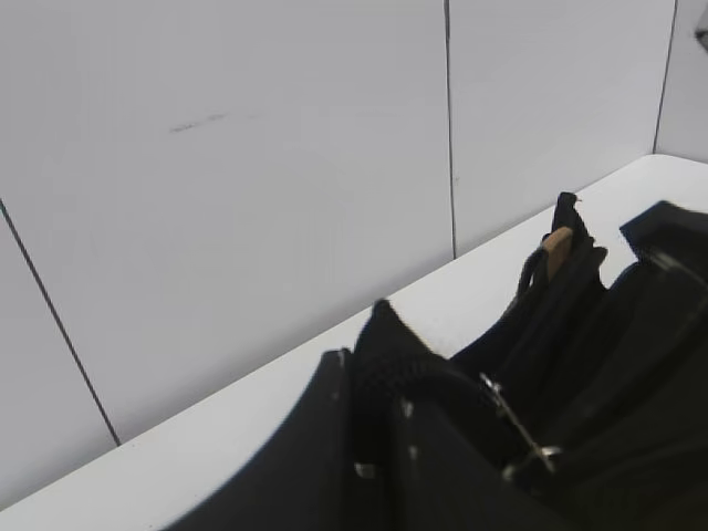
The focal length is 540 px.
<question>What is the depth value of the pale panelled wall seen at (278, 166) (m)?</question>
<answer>0.463 m.</answer>
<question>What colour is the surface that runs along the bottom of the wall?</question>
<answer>The surface is white.</answer>
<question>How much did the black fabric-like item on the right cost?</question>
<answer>I can't tell its price from a photo.</answer>
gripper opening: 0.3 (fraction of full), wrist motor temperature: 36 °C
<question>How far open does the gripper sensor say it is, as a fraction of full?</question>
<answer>0.3 of full opening.</answer>
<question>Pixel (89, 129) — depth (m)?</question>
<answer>0.366 m.</answer>
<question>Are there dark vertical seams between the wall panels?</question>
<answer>Yes, there are.</answer>
